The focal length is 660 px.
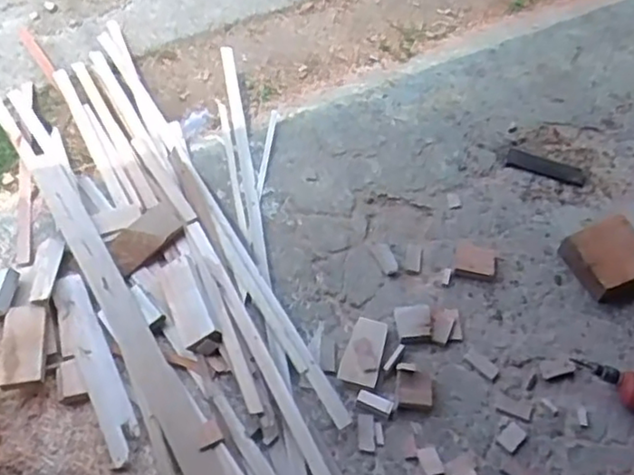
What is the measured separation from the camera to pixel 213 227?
1.527 metres

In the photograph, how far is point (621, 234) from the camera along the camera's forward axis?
1540 millimetres

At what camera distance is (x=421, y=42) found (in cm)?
208.6

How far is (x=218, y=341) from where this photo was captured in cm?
135.6

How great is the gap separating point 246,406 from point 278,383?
7.7 cm

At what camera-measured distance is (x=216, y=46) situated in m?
2.010

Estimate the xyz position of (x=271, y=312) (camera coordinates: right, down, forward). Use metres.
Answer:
(-0.098, 0.160, 1.422)

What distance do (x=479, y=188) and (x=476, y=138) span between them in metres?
0.156

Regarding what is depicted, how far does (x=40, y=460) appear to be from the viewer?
4.095 feet

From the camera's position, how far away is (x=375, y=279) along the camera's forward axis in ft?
5.027

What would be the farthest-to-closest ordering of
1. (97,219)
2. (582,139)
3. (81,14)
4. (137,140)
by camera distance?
(81,14)
(582,139)
(137,140)
(97,219)

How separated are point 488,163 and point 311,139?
1.557 feet

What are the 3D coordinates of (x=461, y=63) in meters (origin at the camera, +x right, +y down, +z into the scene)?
(0.426, -0.511, 1.960)

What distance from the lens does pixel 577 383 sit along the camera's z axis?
141.7 cm

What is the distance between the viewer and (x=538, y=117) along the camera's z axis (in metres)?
1.857

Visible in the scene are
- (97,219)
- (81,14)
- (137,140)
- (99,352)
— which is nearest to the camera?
(99,352)

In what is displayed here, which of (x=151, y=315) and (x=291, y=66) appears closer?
(x=151, y=315)

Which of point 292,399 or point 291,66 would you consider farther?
point 291,66

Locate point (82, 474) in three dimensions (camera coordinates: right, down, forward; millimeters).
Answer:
(-439, 444, 1245)

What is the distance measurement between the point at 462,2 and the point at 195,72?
0.968m

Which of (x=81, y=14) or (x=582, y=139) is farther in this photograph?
(x=81, y=14)

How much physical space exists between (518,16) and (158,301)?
1.598 metres

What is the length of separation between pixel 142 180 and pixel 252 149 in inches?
11.42
